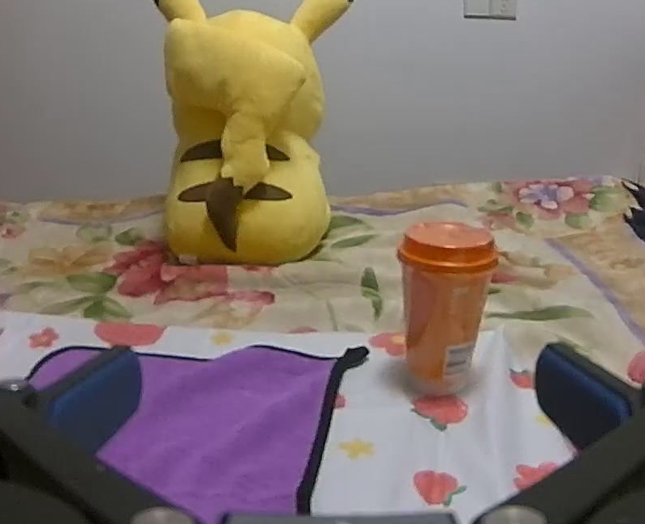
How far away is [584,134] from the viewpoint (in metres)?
1.786

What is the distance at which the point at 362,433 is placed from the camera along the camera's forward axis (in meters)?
0.443

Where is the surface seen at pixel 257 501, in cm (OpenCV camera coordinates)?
(-4.3, 15.7, 36.6)

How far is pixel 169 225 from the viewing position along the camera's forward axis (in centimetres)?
82.2

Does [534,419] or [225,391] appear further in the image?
[225,391]

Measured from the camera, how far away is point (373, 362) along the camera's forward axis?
1.780 feet

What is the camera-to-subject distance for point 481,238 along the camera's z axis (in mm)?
460

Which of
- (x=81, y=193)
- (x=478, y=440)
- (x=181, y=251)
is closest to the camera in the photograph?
(x=478, y=440)

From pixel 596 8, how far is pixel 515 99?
41.5 cm

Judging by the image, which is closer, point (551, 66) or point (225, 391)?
point (225, 391)

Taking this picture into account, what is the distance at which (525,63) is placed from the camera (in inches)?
67.31

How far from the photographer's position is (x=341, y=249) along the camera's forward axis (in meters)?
0.883

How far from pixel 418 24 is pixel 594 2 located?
1.942 ft

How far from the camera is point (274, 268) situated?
2.618ft

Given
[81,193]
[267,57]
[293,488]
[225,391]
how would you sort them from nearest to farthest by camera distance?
[293,488] → [225,391] → [267,57] → [81,193]

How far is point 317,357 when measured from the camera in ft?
1.752

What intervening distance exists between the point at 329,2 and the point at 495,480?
73.4 cm

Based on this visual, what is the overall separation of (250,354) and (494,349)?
227mm

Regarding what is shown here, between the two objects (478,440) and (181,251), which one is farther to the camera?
(181,251)

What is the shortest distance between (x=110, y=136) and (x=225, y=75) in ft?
3.901

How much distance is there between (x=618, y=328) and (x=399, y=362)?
0.898 feet

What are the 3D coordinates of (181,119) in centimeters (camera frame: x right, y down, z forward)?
(-20.4, -20.1, 82.3)

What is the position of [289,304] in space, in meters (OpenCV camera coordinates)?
(-0.040, 0.051, 0.716)
